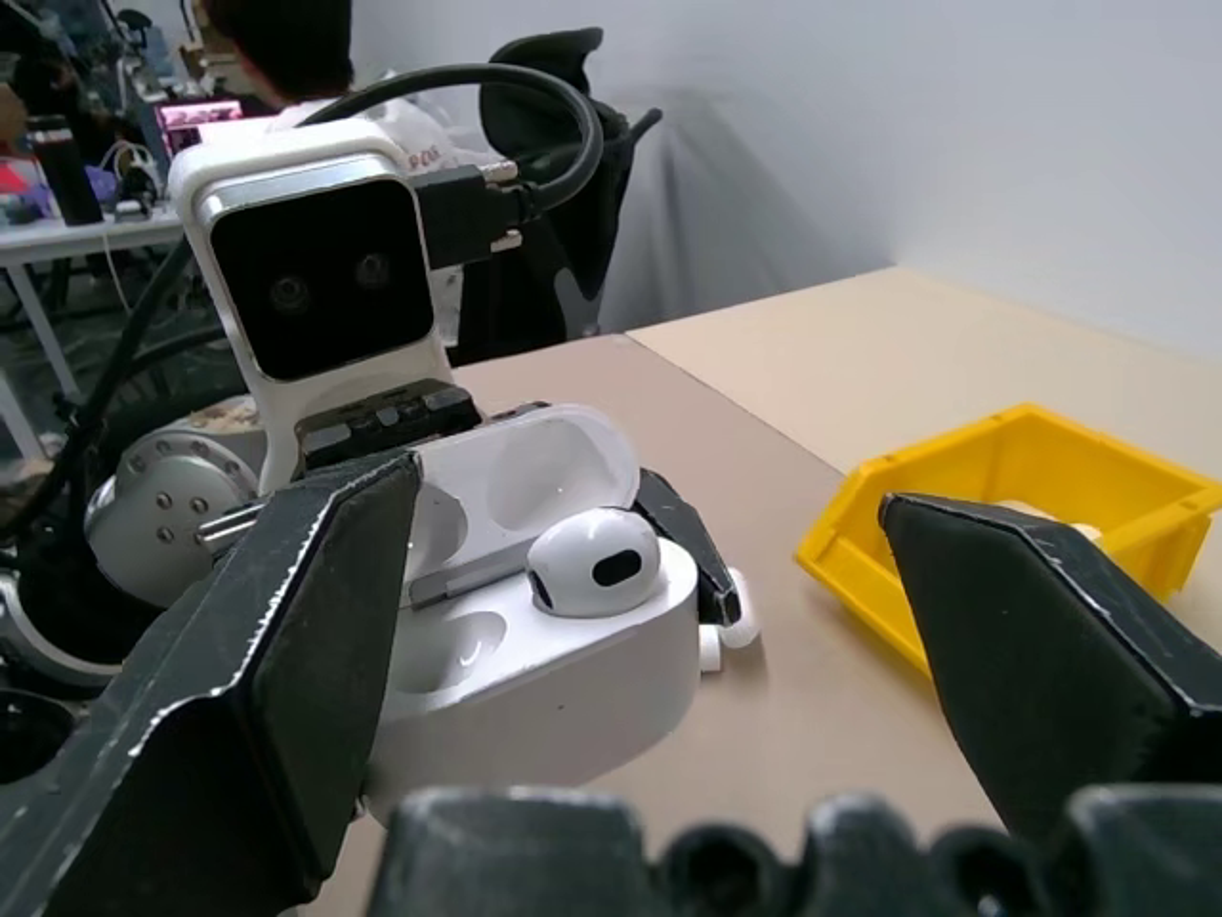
[request] How much jaw opening does the earbud require, in mm? Digits only.
[reply] 19
[request] At what distance from the camera does the earbud appear, in mm? Digits only.
[reply] 107
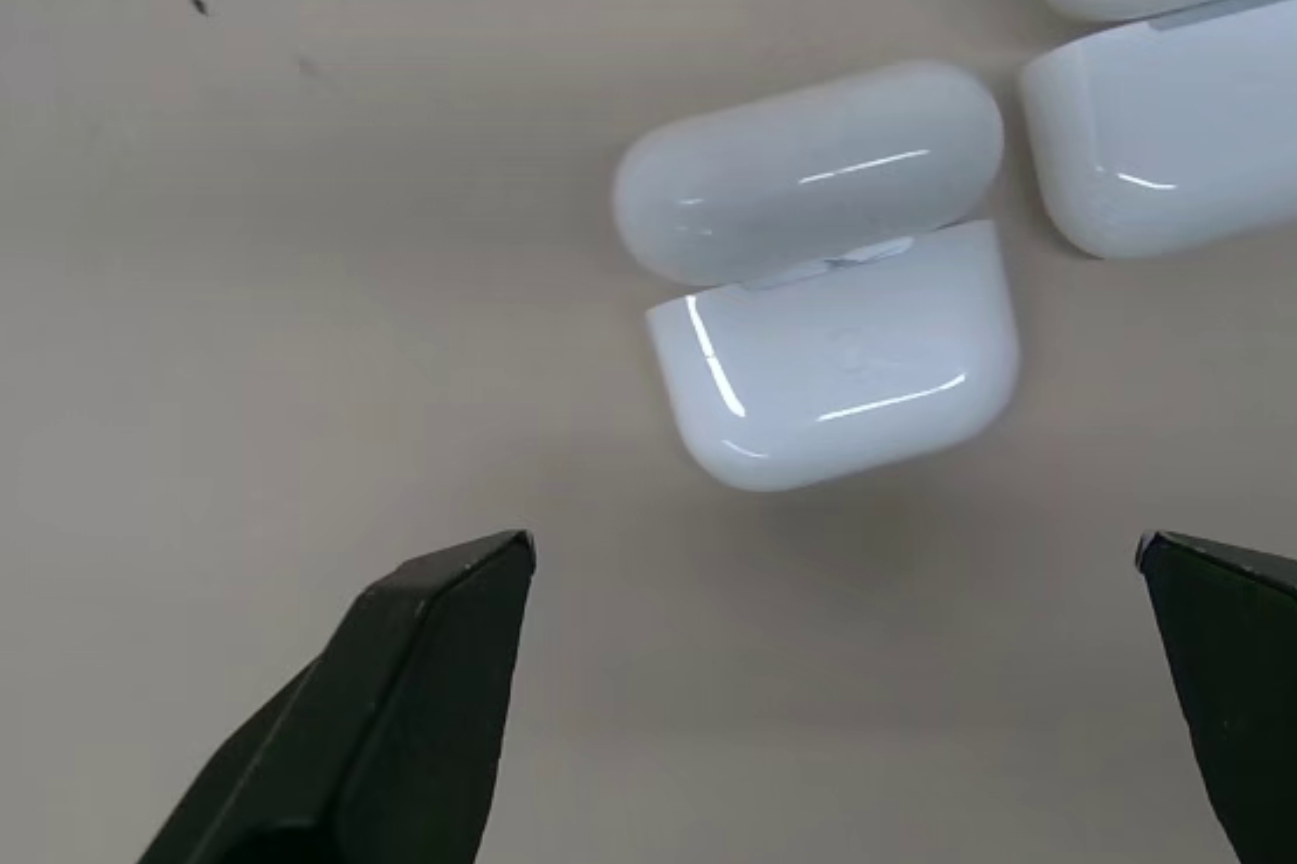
[request] How much jaw opening does the white case at pixel (851, 345) require, in mm? Digits only.
[reply] 47
[request] At what distance from the camera does the white case at pixel (851, 345) appear, in mm? Digits only.
[reply] 118
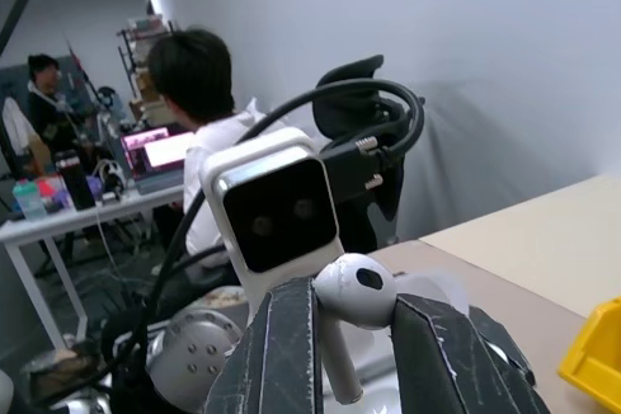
[request] At what distance from the camera does the earbud at pixel (356, 288) appear, in mm? Digits only.
[reply] 95
